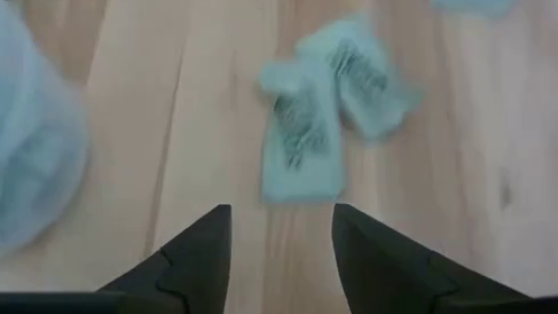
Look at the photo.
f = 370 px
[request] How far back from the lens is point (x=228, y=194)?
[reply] Maybe 0.160 m.
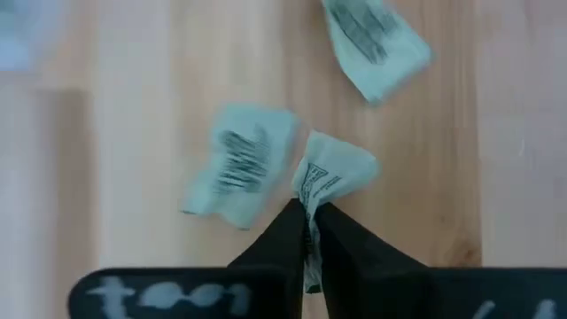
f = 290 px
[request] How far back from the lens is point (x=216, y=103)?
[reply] Maybe 0.135 m.
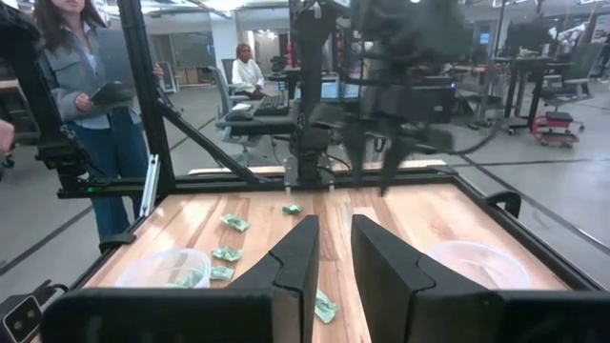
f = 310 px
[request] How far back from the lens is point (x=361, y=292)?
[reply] Maybe 0.093 m.
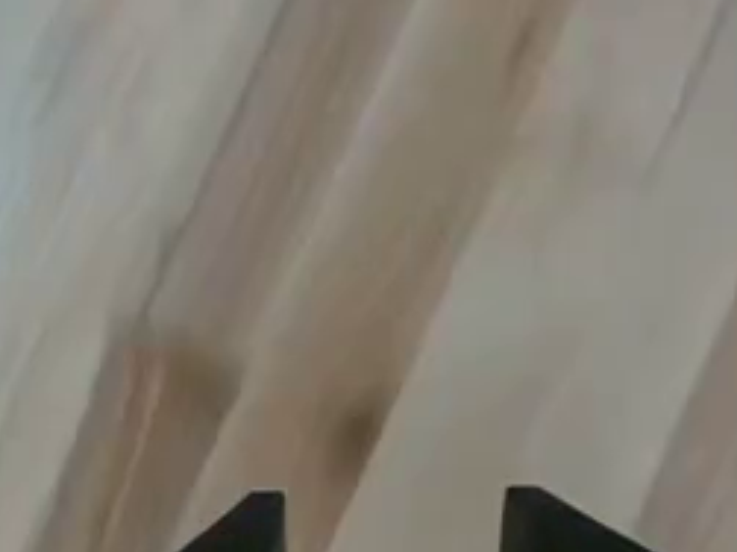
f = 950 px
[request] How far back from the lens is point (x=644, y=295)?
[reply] Maybe 0.313 m.
